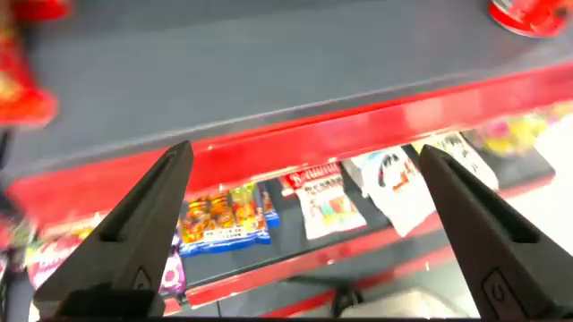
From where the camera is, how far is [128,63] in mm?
229

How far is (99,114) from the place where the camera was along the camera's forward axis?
0.199 metres

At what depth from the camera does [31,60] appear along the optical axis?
229 millimetres

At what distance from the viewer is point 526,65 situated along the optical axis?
24.4 centimetres

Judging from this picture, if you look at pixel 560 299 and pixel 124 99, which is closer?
pixel 560 299

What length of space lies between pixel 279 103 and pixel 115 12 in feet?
0.617

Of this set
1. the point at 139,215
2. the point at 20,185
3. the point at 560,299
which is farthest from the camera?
the point at 20,185

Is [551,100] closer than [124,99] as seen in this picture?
No

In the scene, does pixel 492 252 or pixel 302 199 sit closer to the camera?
pixel 492 252

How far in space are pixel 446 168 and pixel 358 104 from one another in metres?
0.119

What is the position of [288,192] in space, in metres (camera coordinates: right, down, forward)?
(0.006, 0.056, 0.592)

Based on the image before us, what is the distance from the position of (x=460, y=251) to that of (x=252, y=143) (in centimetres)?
13.7

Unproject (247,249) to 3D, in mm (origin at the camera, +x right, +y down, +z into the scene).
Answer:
(-70, 155, 534)

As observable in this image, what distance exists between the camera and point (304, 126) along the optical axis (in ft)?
0.676

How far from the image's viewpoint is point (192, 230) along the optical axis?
0.527 meters

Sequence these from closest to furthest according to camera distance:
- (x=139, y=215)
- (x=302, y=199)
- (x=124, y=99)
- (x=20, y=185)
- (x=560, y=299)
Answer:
1. (x=560, y=299)
2. (x=139, y=215)
3. (x=20, y=185)
4. (x=124, y=99)
5. (x=302, y=199)

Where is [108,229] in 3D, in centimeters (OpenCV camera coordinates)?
(-4.9, 1.8, 8.1)

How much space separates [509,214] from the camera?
0.086 metres

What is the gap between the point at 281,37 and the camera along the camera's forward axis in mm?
253

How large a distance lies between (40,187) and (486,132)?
853mm

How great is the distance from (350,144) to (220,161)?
99 millimetres

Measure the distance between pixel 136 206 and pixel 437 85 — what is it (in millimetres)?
229

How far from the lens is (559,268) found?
7.0cm
